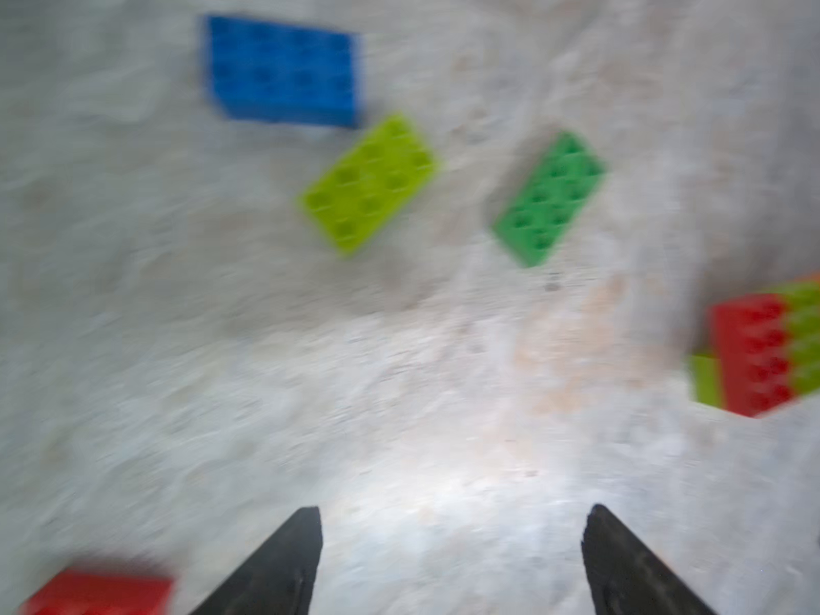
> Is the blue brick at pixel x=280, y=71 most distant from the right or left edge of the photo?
right
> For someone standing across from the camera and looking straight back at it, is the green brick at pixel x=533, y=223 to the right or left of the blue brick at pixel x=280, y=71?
left
